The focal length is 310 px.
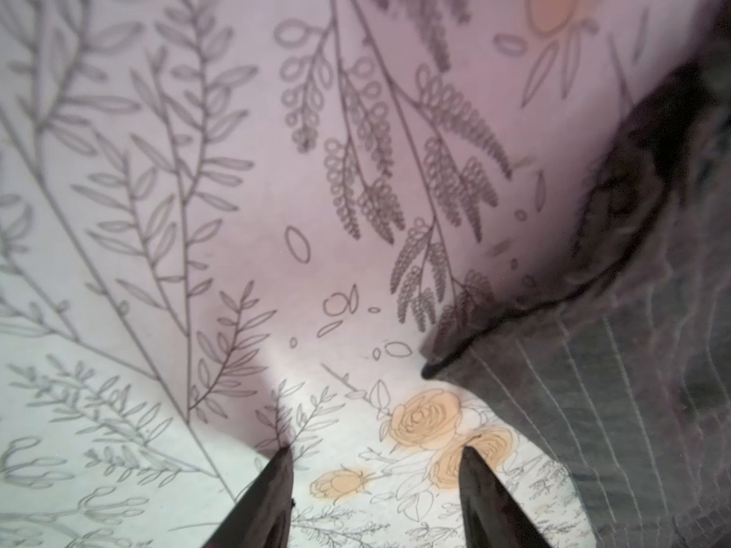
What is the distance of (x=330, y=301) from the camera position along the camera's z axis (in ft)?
0.23

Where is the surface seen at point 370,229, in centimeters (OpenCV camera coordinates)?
(0.1, -0.9, 6.6)

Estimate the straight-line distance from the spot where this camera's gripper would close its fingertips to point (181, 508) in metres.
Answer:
0.06

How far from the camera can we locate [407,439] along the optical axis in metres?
0.10

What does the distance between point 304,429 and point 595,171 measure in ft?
0.33

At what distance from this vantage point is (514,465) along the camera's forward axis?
13.4 cm

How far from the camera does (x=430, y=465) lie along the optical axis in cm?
11.7

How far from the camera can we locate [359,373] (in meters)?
0.09

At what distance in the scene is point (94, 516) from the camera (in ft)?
0.28

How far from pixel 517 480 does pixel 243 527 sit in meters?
0.14

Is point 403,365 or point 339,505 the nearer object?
point 403,365

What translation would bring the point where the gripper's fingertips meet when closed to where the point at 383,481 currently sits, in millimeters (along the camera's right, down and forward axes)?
(4, 20, 23)

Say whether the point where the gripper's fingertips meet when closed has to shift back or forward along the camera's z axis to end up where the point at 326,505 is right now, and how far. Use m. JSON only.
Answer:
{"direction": "forward", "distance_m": 0.022}

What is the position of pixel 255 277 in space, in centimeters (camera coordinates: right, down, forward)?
(-2.3, 0.1, 6.5)

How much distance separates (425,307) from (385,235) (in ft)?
0.07

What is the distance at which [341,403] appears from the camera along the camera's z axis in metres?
0.09

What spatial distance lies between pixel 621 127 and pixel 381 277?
6.2 centimetres

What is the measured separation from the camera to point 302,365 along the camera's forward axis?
79 millimetres

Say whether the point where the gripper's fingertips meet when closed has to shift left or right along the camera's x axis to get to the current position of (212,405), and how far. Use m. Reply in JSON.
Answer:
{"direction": "left", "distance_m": 0.042}

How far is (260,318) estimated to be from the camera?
0.229 feet

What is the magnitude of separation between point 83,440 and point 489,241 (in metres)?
0.11

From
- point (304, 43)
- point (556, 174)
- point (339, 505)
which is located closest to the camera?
point (304, 43)

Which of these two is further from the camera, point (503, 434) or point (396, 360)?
point (503, 434)

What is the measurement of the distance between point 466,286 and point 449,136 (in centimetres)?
3.5

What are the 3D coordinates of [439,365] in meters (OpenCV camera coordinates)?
(0.023, 0.026, 0.091)

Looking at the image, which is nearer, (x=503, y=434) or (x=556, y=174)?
(x=556, y=174)

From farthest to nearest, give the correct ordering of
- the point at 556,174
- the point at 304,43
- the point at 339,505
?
the point at 339,505 → the point at 556,174 → the point at 304,43
